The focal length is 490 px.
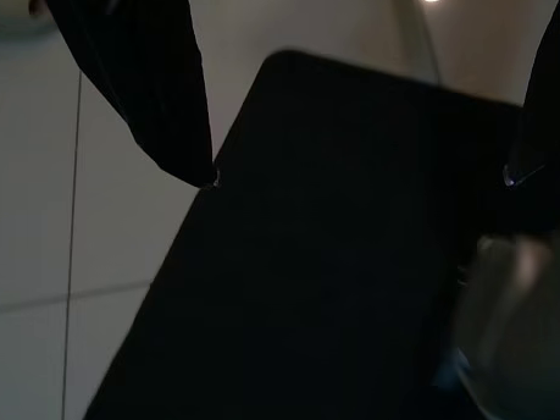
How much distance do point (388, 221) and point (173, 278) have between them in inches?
9.67

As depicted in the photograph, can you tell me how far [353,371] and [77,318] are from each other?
1.054 feet

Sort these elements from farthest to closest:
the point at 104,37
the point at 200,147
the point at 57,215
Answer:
the point at 57,215 → the point at 200,147 → the point at 104,37

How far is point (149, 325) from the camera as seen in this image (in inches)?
20.99

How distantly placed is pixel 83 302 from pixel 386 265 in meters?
0.349

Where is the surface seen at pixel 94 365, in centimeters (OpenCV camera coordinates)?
(-19.9, 16.8, 52.8)

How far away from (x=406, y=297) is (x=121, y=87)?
16.98 inches

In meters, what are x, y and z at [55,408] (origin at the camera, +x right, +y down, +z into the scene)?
(-0.236, 0.210, 0.516)

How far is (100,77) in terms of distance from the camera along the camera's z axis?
79 millimetres

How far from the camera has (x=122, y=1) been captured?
7.1 centimetres

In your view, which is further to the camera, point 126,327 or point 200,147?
point 126,327

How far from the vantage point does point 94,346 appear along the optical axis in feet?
1.769

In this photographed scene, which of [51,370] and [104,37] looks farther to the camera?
[51,370]

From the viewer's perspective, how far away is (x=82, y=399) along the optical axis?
1.685 ft

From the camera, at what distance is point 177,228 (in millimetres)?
576

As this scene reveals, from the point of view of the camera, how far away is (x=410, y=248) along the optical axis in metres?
0.489

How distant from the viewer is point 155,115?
8.5 centimetres

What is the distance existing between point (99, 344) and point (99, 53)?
1.719ft

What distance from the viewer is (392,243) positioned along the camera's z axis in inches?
19.53

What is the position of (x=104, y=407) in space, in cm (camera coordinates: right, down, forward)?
(-18.1, 20.4, 50.3)

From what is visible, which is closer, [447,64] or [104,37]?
[104,37]

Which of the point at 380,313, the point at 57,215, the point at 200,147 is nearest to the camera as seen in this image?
the point at 200,147

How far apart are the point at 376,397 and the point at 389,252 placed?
145 mm
